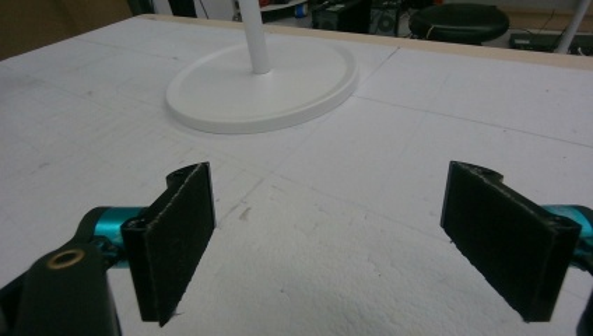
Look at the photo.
Q: Is it the spot at pixel 305,62 or the spot at pixel 207,216 that's farther from the camera?
A: spot at pixel 305,62
Q: Is it the spot at pixel 74,27 or the spot at pixel 306,265 that's farther from the camera?
A: spot at pixel 74,27
Q: Is it the spot at pixel 319,321 or the spot at pixel 267,63 that's farther from the camera?
A: spot at pixel 267,63
Q: Estimate, in the real 3D scene, the distance from the spot at pixel 207,216 to the spot at pixel 306,265. Measure in mm. No need to be exact. Number only.
A: 78
Q: The spot at pixel 520,268: more than 200 mm from the lens or not?
A: nope
Q: For the log: distance between the spot at pixel 267,63 and the spot at pixel 305,62? Measure in mm. No need to be exact. Number only.
A: 42
